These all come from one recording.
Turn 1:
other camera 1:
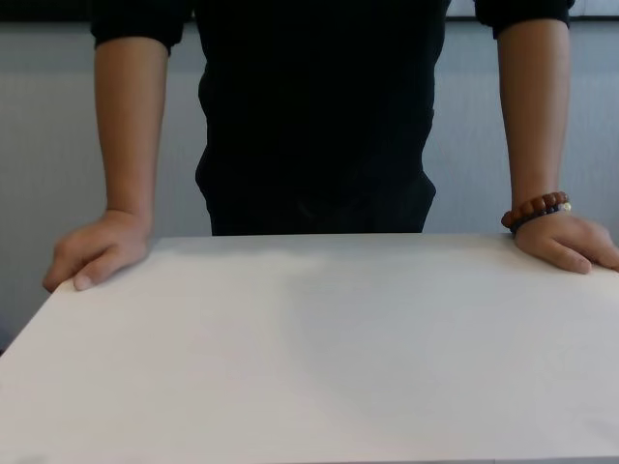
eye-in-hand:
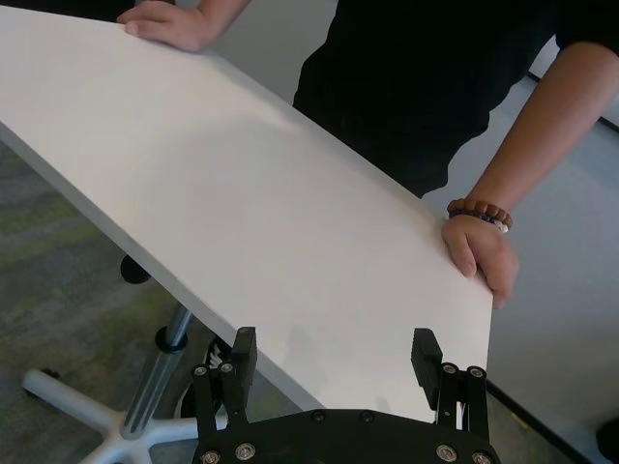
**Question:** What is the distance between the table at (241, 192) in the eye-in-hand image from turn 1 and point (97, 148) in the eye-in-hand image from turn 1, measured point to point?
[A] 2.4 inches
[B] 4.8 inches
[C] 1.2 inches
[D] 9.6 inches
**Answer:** [B] 4.8 inches

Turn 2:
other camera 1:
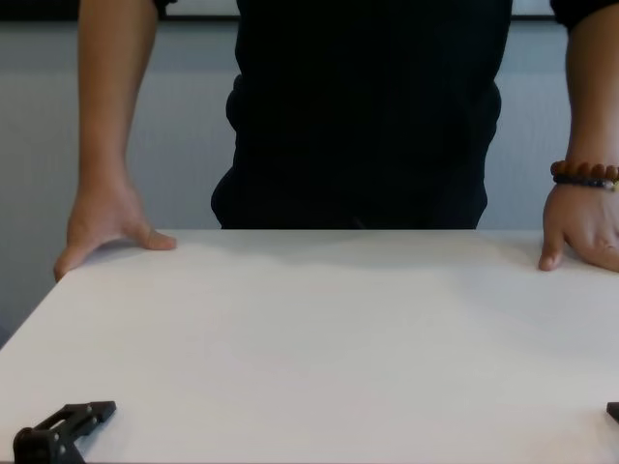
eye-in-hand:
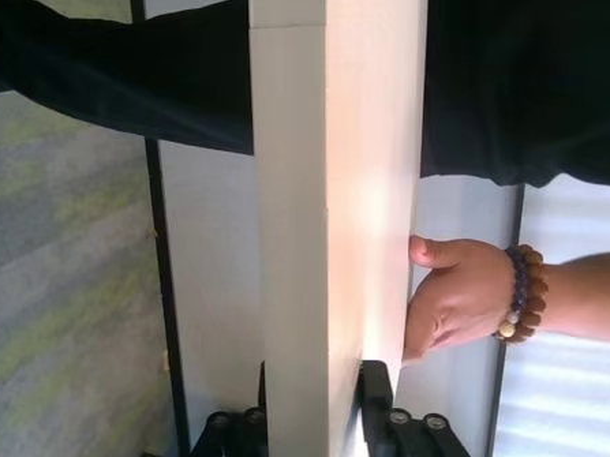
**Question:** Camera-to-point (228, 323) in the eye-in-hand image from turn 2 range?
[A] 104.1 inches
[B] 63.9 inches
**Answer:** [B] 63.9 inches

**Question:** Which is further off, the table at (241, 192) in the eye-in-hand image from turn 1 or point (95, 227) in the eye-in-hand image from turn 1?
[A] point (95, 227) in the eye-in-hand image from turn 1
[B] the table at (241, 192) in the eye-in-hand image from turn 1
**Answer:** [A] point (95, 227) in the eye-in-hand image from turn 1

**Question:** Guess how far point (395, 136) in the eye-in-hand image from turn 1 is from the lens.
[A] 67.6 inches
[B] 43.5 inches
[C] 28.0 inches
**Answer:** [C] 28.0 inches

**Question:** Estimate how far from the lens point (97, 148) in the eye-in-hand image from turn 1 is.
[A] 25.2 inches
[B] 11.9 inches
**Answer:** [B] 11.9 inches

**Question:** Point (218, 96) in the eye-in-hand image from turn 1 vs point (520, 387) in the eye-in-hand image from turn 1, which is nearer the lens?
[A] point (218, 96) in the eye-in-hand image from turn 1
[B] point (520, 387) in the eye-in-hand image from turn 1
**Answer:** [A] point (218, 96) in the eye-in-hand image from turn 1

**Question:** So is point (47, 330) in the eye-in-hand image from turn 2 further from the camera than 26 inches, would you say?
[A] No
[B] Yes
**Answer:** [B] Yes

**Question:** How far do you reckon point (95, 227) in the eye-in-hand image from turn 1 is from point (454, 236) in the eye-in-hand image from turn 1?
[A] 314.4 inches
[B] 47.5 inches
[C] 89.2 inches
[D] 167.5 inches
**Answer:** [B] 47.5 inches

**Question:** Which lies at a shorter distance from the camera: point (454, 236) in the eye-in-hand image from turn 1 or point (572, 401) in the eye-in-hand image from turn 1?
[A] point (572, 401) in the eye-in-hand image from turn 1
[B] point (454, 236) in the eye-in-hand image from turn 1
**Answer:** [B] point (454, 236) in the eye-in-hand image from turn 1

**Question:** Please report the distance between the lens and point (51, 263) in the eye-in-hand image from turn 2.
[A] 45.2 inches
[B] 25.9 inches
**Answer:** [A] 45.2 inches

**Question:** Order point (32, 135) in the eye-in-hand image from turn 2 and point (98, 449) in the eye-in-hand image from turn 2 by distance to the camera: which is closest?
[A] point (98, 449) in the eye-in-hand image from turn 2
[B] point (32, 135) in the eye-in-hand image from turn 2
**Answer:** [B] point (32, 135) in the eye-in-hand image from turn 2

